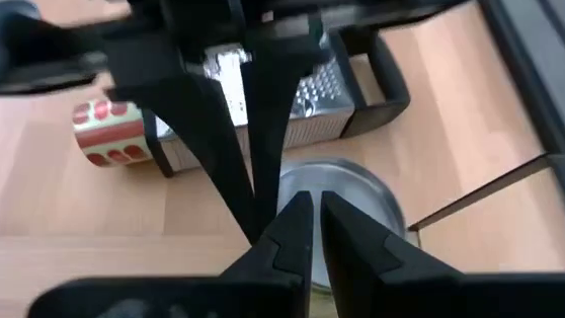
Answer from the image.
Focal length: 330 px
distance from camera to point (548, 131) ... 13.2 inches
distant one of point (93, 58), point (435, 192) ... Point (435, 192)
point (531, 68) depth ... 14.3 inches
camera range to point (411, 71) ... 14.7 inches
d(point (435, 192), point (411, 71)) ... 5.8 inches
point (365, 183) depth estimate ... 6.2 inches
